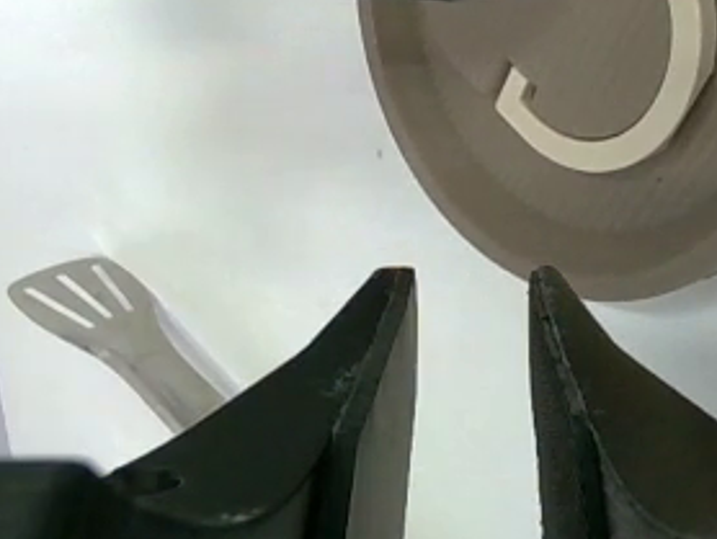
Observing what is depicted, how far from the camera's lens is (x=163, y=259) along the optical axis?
15.37 inches

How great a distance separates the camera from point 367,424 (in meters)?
0.092

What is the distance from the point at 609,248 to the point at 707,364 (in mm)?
34

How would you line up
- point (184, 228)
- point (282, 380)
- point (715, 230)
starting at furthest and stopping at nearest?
point (184, 228) → point (715, 230) → point (282, 380)

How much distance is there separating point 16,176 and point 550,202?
1.195ft

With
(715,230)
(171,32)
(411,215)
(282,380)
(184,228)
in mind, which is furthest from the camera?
(184,228)

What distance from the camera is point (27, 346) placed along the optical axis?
555 mm

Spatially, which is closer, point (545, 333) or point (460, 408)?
point (545, 333)

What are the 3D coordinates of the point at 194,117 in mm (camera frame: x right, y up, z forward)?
(-54, 51, 342)

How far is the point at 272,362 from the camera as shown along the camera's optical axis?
0.343 m

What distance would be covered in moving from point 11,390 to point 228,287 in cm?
29.3

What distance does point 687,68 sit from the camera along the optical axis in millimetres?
159

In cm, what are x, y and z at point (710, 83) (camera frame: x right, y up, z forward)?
(5.9, 3.1, 16.2)

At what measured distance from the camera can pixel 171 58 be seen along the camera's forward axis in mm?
344

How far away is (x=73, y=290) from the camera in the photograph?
1.362 ft

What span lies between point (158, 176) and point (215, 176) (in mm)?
43

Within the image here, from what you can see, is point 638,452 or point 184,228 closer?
point 638,452

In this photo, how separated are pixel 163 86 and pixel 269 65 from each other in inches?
2.78

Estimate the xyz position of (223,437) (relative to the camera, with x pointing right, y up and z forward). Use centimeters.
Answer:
(-1.1, -1.4, 9.1)

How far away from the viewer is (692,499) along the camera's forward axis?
7.1cm

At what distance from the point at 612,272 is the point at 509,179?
0.033 m

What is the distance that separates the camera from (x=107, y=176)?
0.413m
